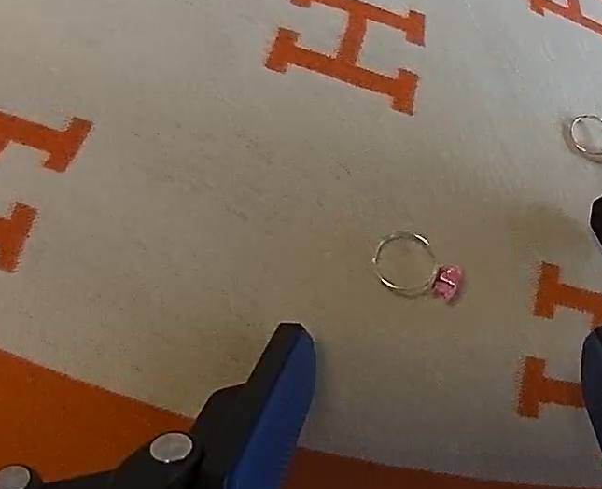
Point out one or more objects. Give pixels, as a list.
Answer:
- pink-stone ring [418, 269]
- red-stone ring [600, 140]

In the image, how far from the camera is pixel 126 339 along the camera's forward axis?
4.92 inches

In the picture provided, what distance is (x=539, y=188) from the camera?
160mm

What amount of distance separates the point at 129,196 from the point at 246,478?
0.079m

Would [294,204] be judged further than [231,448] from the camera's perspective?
Yes

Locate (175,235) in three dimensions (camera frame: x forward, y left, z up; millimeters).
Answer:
(136, 30, 2)

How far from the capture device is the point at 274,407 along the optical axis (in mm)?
99

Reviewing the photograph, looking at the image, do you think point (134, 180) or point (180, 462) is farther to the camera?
point (134, 180)

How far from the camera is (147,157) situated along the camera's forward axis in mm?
142

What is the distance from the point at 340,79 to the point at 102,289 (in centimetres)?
8.9

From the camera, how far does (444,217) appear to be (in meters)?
0.151

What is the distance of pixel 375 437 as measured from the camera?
0.413 ft

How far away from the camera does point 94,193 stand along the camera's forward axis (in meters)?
0.136

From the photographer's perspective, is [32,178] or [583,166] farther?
[583,166]

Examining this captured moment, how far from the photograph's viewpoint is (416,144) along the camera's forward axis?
0.158 m

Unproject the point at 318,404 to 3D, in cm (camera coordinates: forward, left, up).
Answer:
(12.7, -0.3, -3.6)

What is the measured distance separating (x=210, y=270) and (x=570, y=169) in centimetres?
11.4

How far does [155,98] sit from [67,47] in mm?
33
